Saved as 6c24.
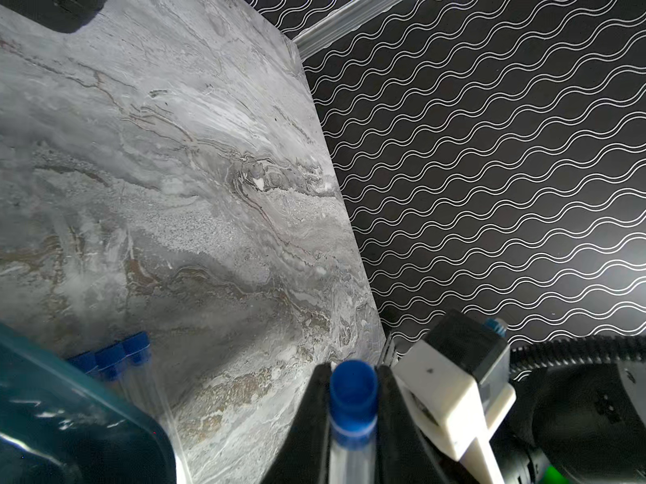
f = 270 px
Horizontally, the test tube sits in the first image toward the left.
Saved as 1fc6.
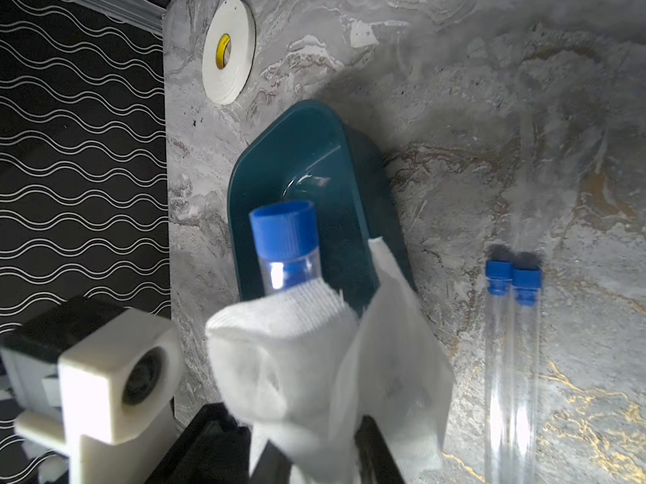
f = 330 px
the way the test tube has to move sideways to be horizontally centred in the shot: left.
